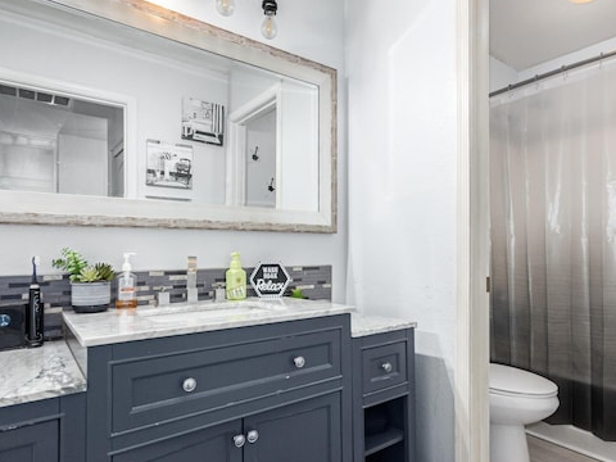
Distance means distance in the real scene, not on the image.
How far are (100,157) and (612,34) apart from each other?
8.77 feet

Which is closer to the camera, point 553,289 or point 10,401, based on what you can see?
point 10,401

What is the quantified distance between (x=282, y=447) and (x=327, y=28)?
183 centimetres

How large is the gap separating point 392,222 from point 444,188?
31cm

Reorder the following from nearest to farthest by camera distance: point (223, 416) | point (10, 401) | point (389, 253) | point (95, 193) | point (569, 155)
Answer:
point (10, 401)
point (223, 416)
point (95, 193)
point (389, 253)
point (569, 155)

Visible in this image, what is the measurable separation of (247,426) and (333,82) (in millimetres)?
1552

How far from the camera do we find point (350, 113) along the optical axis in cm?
198

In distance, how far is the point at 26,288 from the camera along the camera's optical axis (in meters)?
1.24

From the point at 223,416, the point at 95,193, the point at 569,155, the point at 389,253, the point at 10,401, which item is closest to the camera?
the point at 10,401

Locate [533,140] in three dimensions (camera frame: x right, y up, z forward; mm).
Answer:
(1343, 538, 2291)

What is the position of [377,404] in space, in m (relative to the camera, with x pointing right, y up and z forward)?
(0.27, -0.67, 1.50)

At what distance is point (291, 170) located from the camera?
1.83m

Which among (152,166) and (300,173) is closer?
(152,166)

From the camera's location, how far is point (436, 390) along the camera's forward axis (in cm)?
148

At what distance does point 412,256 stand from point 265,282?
0.62 m

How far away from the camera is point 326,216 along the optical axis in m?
1.89

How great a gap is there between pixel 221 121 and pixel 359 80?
0.73 metres

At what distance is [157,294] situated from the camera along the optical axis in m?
1.45

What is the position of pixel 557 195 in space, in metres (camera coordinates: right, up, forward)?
(1.42, 0.20, 2.18)

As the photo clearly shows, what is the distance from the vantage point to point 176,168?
1.53 metres

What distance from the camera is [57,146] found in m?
1.33

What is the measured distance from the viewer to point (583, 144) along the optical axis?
2.07 meters

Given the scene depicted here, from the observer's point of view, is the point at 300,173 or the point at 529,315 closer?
the point at 300,173
